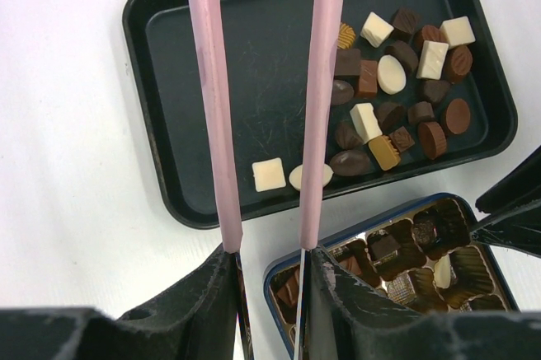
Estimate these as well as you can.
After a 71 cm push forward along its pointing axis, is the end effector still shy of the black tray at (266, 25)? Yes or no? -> no
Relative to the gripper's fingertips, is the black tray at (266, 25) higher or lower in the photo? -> higher
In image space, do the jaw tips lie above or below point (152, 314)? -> above
